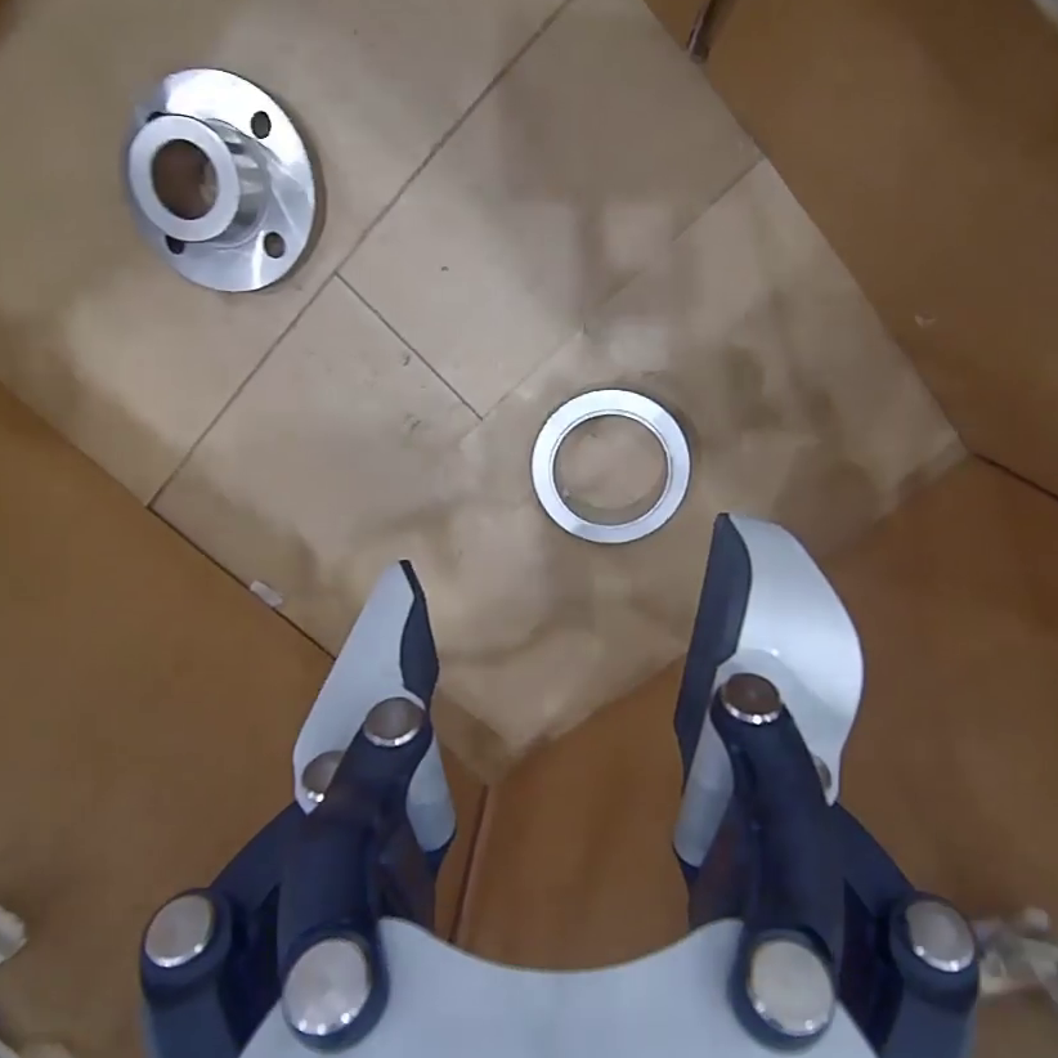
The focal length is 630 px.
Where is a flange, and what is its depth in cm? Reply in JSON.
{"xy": [220, 173], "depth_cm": 16.1}
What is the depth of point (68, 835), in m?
0.144
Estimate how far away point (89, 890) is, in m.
0.140
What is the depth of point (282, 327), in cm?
19.6
